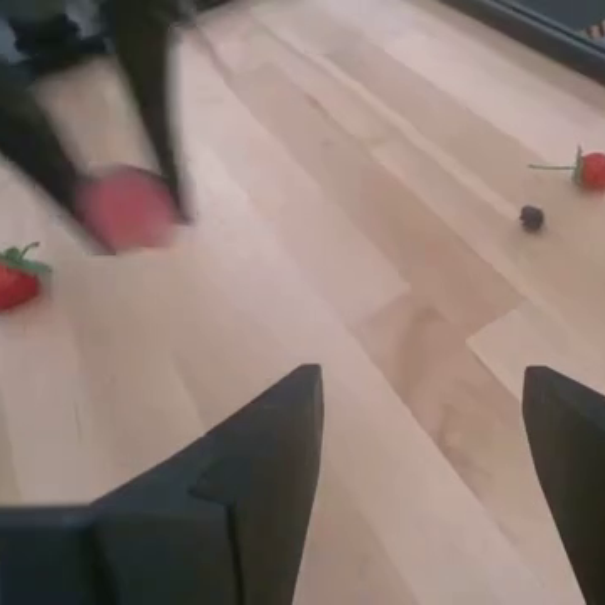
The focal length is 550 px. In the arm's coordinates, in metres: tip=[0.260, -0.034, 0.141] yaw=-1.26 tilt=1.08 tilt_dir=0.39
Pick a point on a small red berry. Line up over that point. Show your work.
Small red berry: at (595, 168)
Where the gripper would land: (465, 586)
Gap right in the image: about 0.110 m
Gap up in the image: about 0.243 m
Image right, in the arm's axes = (cos(yaw), sin(yaw)) = (cos(-1.26), sin(-1.26)) = (0.306, -0.952)
Image up, in the arm's axes = (-sin(yaw), cos(yaw)) = (0.952, 0.306)
Move = gap right * image right + gap up * image up = 0.110 * (0.306, -0.952) + 0.243 * (0.952, 0.306) = (0.265, -0.030) m
New position = tip + move = (0.260, -0.034) + (0.265, -0.030) = (0.525, -0.064) m
Length of the move = sqrt(0.265^2 + (-0.030)^2) = 0.267 m
Lined up already (within 0.02 m)? 0.267 >= 0.02, so no
